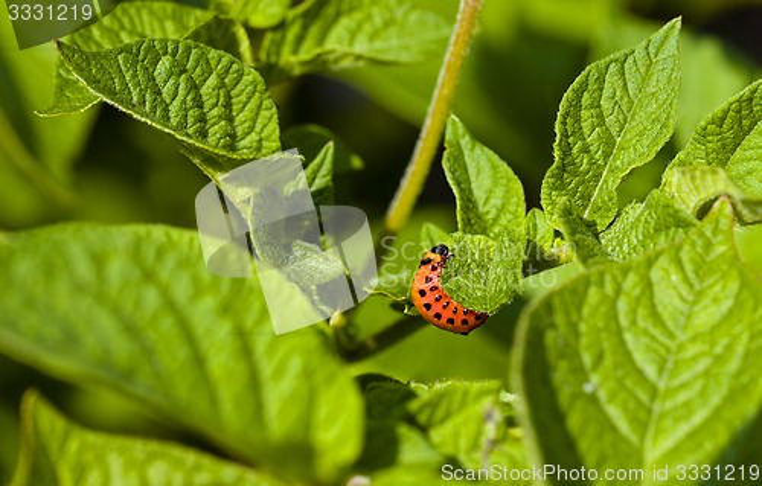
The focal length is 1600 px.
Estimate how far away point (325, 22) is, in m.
0.199
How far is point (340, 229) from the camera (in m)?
0.189
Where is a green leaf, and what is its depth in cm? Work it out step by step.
Pixel: (186, 96)
Edges: (58, 43), (278, 137)
Size in pixels = sqrt((278 - 58)^2 + (137 - 43)^2) = 239 px
True size: about 2.5 cm
Distance = focal length * true size / size in pixels = 1600 * 2.5 / 239 = 16.7 cm
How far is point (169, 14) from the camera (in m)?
0.191
